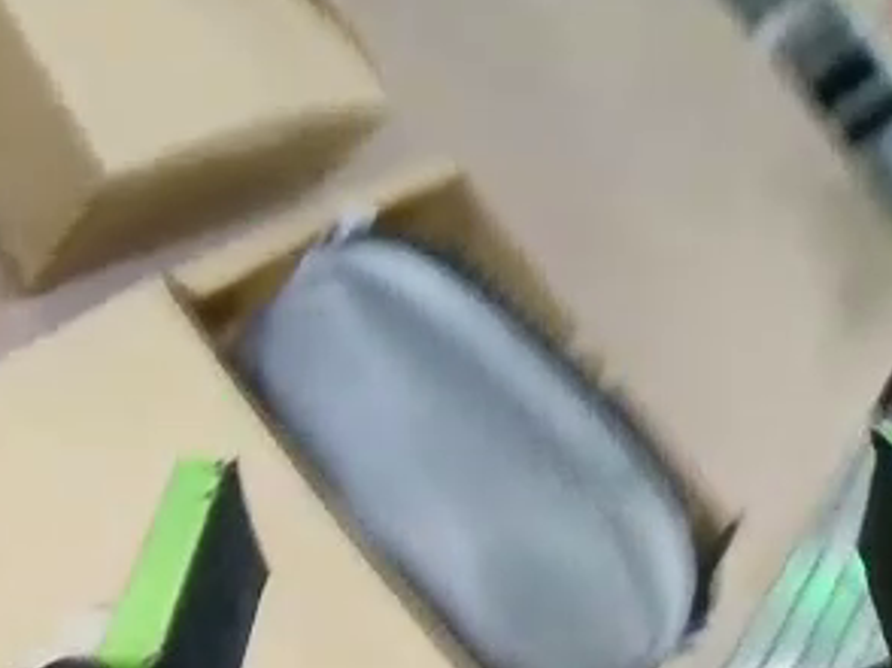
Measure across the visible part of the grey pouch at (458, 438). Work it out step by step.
Actual span ≈ 20.1 cm
Edges: (298, 264), (662, 659)
Apparent span = sqrt((662 - 298)^2 + (659 - 264)^2) = 537 px
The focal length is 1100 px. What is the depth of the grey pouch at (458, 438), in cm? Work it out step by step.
Depth = focal length * actual span / apparent span = 1100 * 20.1 / 537 = 41.2 cm
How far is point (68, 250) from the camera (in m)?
0.399
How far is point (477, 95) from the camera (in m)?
0.721
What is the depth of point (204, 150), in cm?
41.1
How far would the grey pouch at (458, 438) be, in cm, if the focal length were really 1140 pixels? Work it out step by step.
Depth = focal length * actual span / apparent span = 1140 * 20.1 / 537 = 42.7 cm
